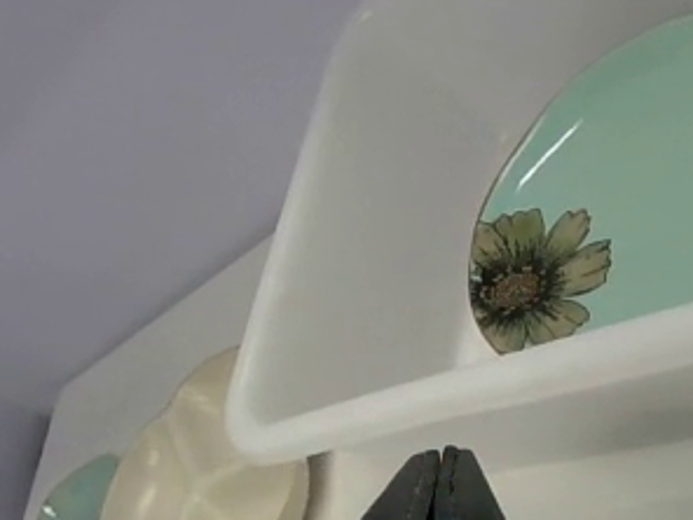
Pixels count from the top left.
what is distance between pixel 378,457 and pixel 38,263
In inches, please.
approx. 18.6 inches
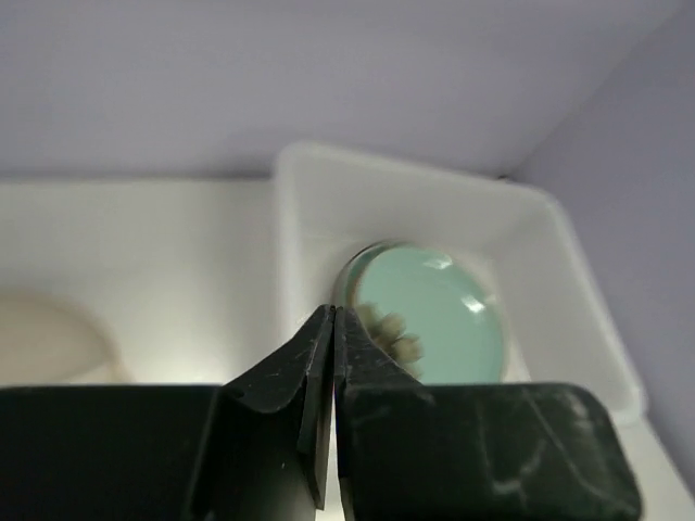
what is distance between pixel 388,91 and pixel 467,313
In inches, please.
approx. 11.2 inches
